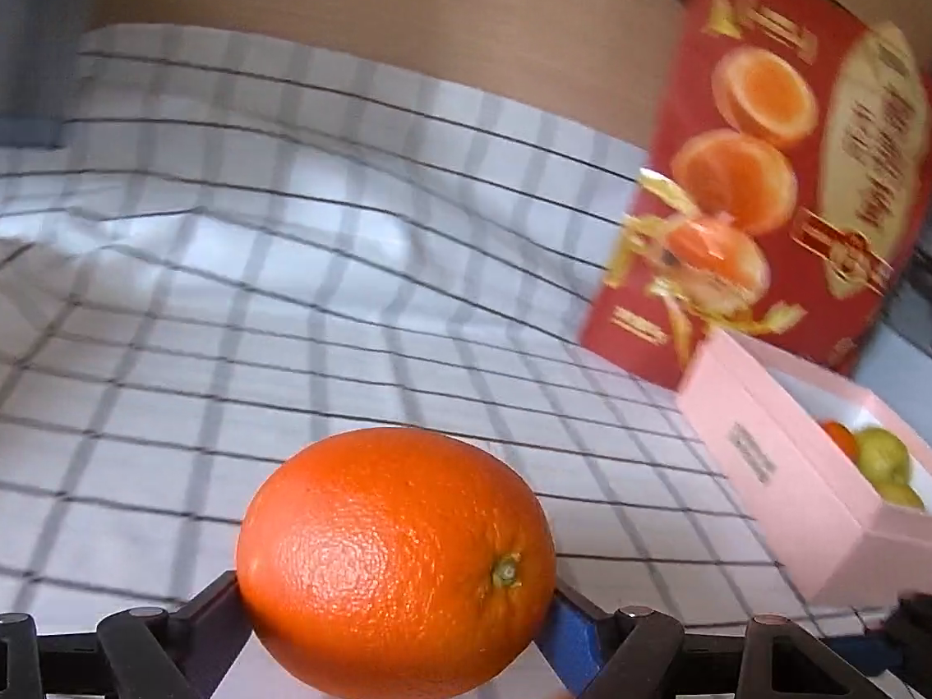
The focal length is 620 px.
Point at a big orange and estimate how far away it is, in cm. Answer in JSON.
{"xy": [395, 554], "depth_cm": 10.7}
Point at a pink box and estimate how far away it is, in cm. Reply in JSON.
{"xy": [756, 402], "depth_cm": 32.4}
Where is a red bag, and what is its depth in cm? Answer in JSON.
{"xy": [797, 154], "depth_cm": 33.4}
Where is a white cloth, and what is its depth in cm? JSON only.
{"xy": [12, 380], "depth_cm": 24.0}
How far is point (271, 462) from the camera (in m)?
0.25
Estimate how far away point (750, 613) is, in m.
0.24
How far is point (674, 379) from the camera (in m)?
0.43
